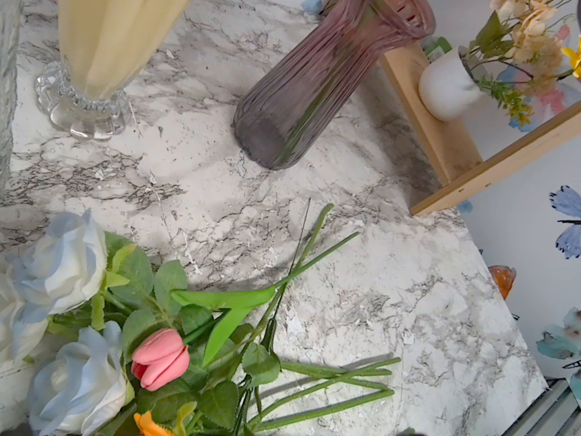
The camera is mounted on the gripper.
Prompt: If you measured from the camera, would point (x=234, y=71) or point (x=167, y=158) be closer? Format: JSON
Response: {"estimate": "point (x=167, y=158)"}

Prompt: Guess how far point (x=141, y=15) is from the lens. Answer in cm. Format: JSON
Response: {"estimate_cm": 24.1}

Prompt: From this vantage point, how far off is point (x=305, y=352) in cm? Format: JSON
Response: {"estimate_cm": 41.4}

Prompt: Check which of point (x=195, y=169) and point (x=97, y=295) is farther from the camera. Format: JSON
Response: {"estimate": "point (x=195, y=169)"}

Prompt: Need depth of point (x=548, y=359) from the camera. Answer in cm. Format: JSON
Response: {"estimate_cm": 75.2}

